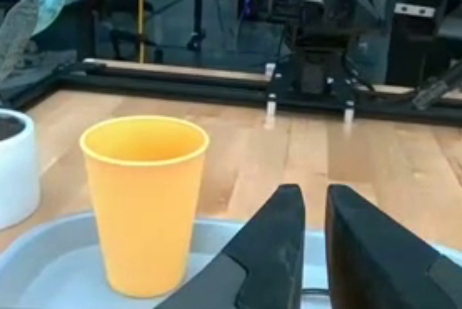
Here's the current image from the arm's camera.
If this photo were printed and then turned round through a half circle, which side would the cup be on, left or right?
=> Right.
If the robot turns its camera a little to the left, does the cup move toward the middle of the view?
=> Yes.
